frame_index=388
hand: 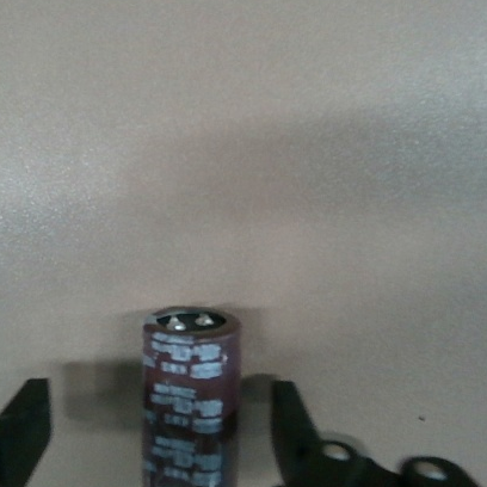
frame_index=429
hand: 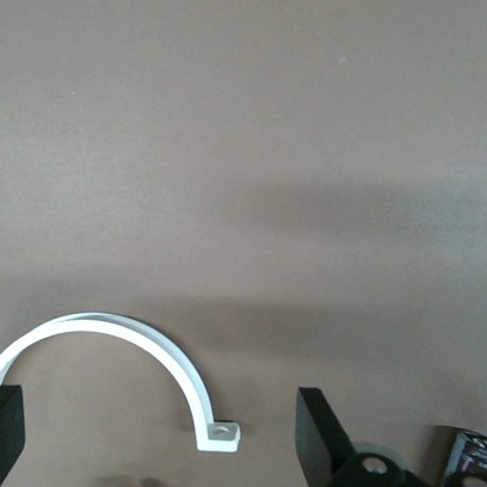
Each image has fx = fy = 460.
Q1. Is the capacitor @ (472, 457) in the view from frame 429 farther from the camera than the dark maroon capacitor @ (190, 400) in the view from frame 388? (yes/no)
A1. Yes

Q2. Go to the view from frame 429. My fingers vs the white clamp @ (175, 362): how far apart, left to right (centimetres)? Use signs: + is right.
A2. 0.2

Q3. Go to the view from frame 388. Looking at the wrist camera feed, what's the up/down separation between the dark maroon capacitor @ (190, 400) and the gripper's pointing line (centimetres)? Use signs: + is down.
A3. -2.0

